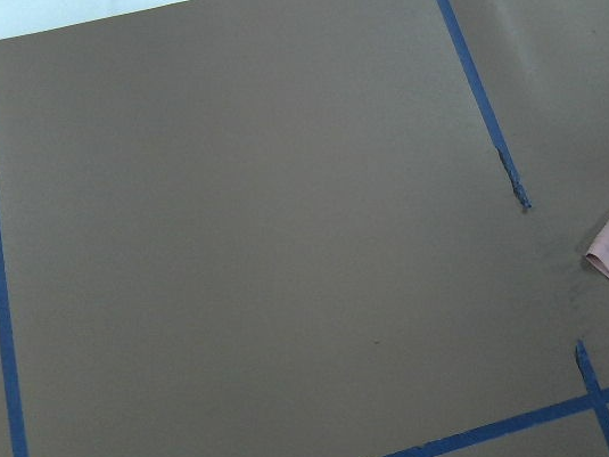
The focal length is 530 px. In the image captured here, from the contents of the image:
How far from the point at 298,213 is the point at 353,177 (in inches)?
2.10

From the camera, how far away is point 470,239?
1.349 ft

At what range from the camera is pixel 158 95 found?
17.28 inches

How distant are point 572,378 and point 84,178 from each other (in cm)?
40.0

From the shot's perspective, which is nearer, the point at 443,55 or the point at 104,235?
the point at 104,235

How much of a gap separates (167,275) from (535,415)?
0.943 feet

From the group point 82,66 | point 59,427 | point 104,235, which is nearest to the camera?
point 59,427

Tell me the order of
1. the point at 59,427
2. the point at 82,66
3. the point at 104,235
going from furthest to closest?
the point at 82,66 > the point at 104,235 > the point at 59,427

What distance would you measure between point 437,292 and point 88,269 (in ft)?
0.867

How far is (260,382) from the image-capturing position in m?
0.383

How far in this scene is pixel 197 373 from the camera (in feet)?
1.261

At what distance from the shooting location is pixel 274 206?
1.365ft

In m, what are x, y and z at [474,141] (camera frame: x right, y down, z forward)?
(0.139, -0.071, 0.432)

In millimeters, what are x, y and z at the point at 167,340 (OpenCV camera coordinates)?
(-100, 81, 390)

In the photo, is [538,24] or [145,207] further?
[538,24]

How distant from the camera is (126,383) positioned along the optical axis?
38.2 centimetres

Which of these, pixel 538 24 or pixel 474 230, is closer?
pixel 474 230

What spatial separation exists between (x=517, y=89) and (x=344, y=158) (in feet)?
0.530

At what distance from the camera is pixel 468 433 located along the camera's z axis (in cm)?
37.6

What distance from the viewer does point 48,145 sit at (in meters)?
0.426

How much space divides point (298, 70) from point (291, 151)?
7.4 cm

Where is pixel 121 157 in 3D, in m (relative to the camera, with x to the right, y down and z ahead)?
(-0.146, -0.056, 0.425)

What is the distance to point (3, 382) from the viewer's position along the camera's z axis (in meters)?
0.381
